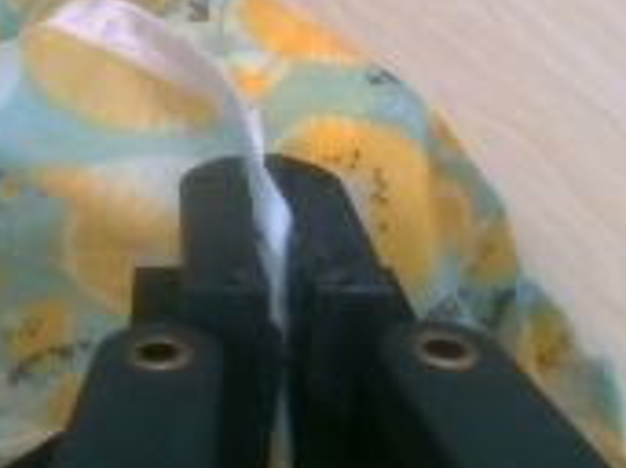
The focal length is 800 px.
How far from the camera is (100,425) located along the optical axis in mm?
60

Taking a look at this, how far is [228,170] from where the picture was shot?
10.3 centimetres

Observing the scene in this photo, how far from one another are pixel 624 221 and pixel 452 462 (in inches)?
10.98

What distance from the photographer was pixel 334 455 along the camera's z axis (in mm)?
80

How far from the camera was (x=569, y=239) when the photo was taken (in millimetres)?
313

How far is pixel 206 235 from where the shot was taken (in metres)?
0.09

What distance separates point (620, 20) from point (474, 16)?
0.211 feet

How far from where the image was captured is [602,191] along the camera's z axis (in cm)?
32.6

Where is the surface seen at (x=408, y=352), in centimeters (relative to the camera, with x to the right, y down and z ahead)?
(0.8, 1.0, 7.3)

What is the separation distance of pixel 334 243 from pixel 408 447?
0.03m

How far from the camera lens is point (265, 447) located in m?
0.08

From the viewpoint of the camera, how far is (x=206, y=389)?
6.5 cm

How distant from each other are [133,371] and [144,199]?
5.3 cm

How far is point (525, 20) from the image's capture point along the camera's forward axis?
38.3 centimetres

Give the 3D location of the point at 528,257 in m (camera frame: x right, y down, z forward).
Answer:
(0.077, 0.008, 0.308)

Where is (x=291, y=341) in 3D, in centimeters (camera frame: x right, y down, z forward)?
(-0.3, 1.1, 8.2)

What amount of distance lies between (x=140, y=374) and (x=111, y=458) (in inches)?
0.40

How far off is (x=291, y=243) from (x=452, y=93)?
28.0 cm
